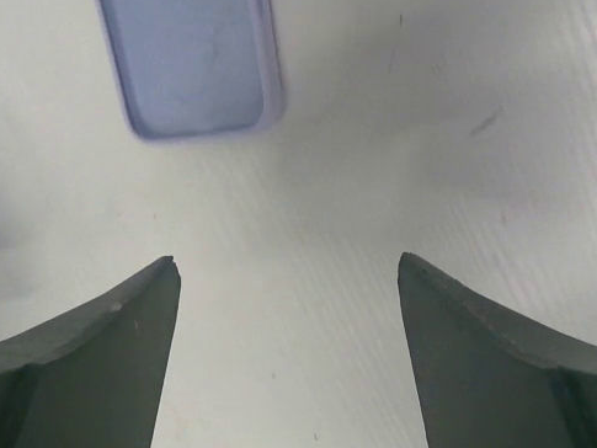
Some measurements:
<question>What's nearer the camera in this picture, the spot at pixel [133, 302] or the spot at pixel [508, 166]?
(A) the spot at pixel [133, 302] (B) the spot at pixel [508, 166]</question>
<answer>(A)</answer>
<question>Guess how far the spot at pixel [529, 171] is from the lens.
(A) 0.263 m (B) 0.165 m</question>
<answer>(B)</answer>
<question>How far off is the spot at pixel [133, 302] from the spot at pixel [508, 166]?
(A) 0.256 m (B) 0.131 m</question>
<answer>(B)</answer>
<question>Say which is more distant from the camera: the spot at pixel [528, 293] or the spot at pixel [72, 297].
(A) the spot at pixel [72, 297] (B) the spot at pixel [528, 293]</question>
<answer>(A)</answer>
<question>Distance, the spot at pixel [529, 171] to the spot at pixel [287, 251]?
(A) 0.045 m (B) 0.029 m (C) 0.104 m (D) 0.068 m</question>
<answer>(C)</answer>
